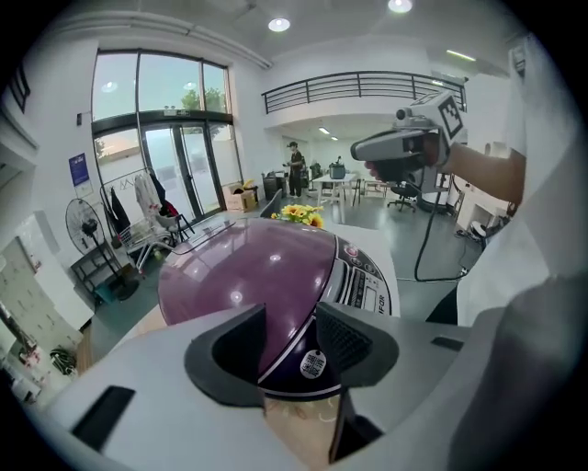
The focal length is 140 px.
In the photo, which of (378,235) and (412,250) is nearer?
(378,235)

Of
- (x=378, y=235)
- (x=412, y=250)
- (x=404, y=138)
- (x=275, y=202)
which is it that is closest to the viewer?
(x=404, y=138)

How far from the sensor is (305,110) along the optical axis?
3282mm

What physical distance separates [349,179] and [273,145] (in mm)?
3922

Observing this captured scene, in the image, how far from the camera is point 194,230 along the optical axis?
2.838 meters

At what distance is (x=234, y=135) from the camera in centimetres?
346.7

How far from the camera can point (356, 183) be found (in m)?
2.976

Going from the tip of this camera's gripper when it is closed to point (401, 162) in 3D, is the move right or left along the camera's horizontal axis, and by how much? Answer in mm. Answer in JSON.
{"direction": "right", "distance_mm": 168}

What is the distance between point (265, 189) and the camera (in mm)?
4113

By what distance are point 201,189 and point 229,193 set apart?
719mm

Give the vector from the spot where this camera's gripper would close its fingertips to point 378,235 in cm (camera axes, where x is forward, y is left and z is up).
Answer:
(49.9, -43.0, 5.9)

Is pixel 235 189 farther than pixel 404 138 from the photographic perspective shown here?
Yes

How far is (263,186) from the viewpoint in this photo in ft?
14.665

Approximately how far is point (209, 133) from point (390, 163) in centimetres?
421.7

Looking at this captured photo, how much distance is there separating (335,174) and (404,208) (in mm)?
2299

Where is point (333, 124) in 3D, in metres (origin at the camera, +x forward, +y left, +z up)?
(3.978, -1.533, 3.926)

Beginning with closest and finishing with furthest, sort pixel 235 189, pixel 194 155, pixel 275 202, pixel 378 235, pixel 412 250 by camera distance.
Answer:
1. pixel 378 235
2. pixel 275 202
3. pixel 412 250
4. pixel 194 155
5. pixel 235 189

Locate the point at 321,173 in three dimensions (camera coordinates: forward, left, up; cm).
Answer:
(563.8, -137.5, 273.2)

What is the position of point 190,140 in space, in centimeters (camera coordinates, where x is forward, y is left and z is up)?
(244.3, 231.2, 224.9)

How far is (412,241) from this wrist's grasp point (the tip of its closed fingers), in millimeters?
2492

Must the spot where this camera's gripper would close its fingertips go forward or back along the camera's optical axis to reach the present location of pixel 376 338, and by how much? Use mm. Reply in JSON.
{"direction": "back", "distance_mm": 65}

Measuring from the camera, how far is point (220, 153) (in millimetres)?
3261

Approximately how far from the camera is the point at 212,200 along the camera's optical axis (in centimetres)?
344.7

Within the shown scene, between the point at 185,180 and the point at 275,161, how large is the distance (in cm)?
335.1

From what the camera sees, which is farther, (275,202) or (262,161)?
(262,161)

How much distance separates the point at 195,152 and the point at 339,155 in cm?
525.0

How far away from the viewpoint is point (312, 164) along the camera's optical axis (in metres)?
5.513
